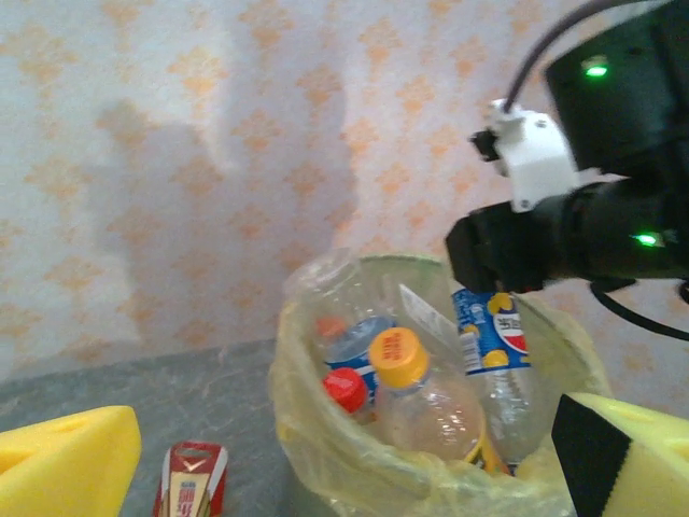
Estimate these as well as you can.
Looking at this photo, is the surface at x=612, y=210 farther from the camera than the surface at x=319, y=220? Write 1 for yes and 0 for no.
0
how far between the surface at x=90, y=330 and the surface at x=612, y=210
23.7 inches
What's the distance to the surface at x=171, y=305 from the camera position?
23.5 inches
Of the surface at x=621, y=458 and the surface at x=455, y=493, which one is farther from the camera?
the surface at x=455, y=493
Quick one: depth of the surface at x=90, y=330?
22.3 inches
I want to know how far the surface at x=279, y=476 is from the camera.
20.2 inches
